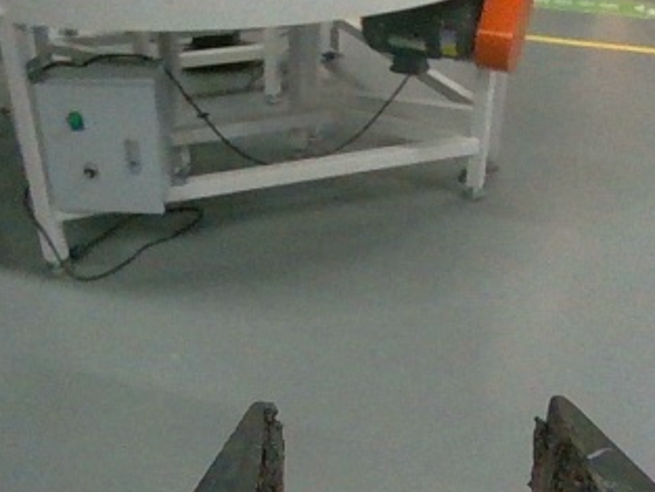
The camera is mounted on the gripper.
Please report the distance between the lens and the surface at (511, 34).
(A) 2.99 m
(B) 1.26 m
(C) 4.62 m
(D) 1.94 m
Answer: D
distance camera the surface at (157, 28)
(A) 1.63 m
(B) 1.06 m
(C) 0.69 m
Answer: A
Farther one, the surface at (162, 78) or the surface at (482, 78)?
(A) the surface at (162, 78)
(B) the surface at (482, 78)
Answer: B
